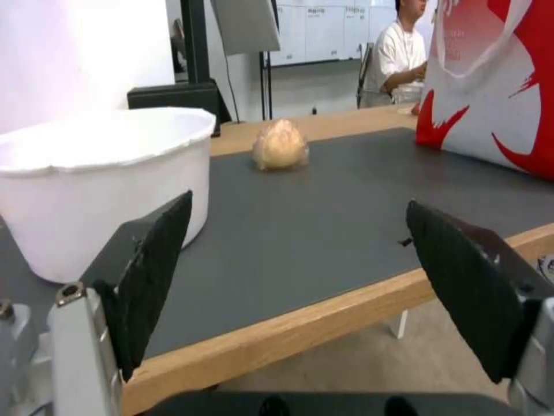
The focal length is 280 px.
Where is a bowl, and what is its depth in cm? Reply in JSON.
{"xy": [104, 179], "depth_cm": 23.0}
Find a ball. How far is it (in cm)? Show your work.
Location: (280, 144)
Endpoints: (252, 147), (307, 142)
Size in pixels = sqrt((307 - 252)^2 + (147 - 142)^2) = 55 px
True size ≈ 9.8 cm
Depth = focal length * true size / size in pixels = 280 * 9.8 / 55 = 49.9 cm
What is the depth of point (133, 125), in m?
0.410
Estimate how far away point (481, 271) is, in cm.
8.4
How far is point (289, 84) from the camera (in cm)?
311.6
